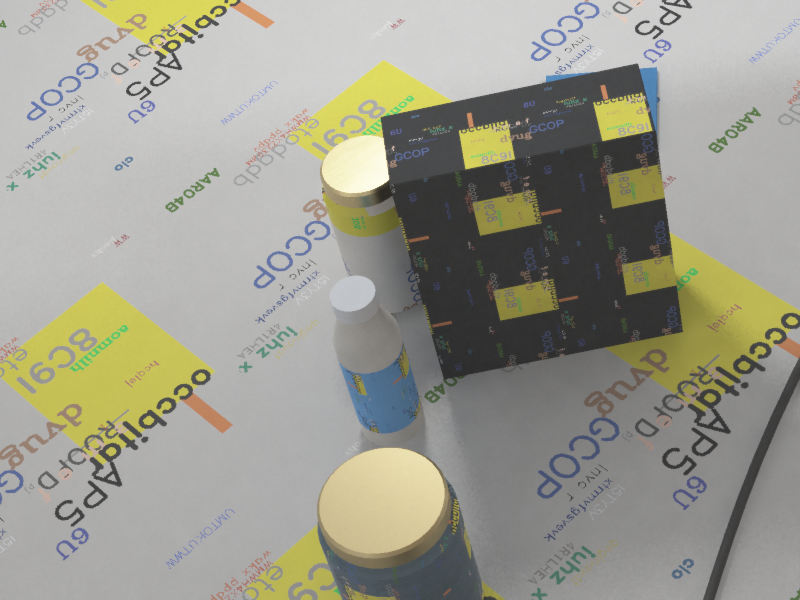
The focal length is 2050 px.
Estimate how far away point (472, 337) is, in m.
1.397
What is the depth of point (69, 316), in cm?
153.6
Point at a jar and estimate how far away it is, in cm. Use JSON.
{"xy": [368, 220], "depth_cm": 139.6}
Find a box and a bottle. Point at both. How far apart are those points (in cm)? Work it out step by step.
Box: pixel (535, 220), depth ~ 131.7 cm
Bottle: pixel (374, 364), depth ~ 133.3 cm
Offset across the image ~ 13.9 cm
Depth offset = 133.3 - 131.7 = 1.6 cm
Total distance = sqrt(offset across the image**2 + depth offset**2) = sqrt(13.9**2 + 1.6**2) = 14.0 cm
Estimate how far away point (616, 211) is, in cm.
131.8
